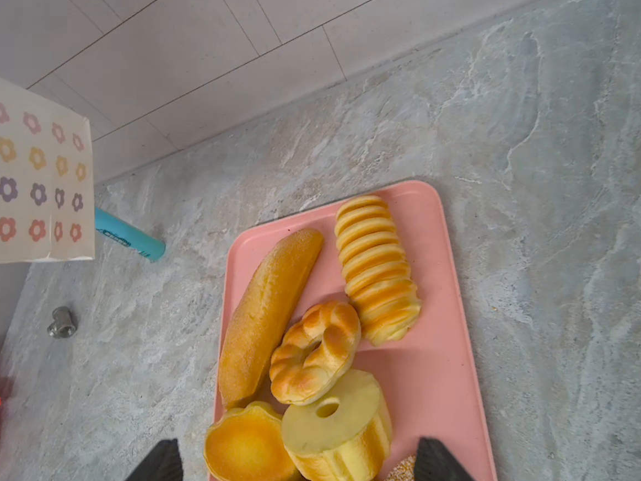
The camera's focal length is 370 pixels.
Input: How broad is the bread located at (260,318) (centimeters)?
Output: 5.5 cm
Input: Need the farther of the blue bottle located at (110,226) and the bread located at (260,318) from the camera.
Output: the blue bottle
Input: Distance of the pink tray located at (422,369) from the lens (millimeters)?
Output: 334 mm
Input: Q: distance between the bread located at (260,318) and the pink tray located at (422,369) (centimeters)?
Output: 15.9 cm
